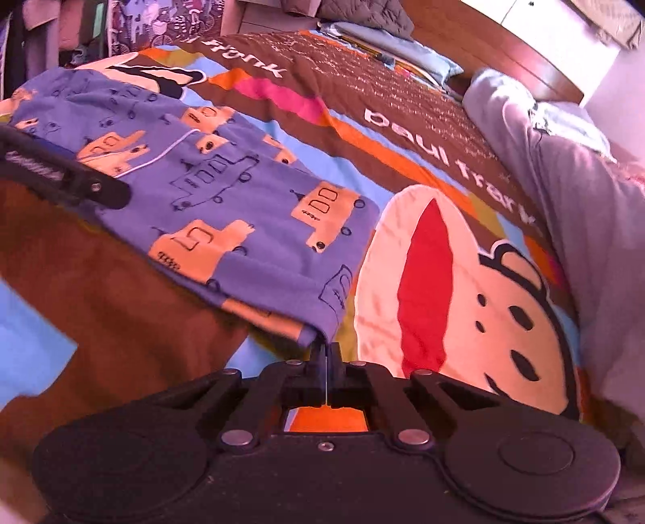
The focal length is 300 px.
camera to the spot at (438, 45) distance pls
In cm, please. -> Approximately 122.9 centimetres.
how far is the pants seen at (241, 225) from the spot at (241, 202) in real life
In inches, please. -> Approximately 1.1 inches.
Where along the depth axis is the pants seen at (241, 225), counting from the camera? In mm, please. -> Approximately 198 millimetres.
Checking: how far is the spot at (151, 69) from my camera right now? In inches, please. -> Approximately 12.9 inches.
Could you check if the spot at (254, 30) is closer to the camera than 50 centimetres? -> No.
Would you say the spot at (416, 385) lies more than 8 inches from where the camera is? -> No.
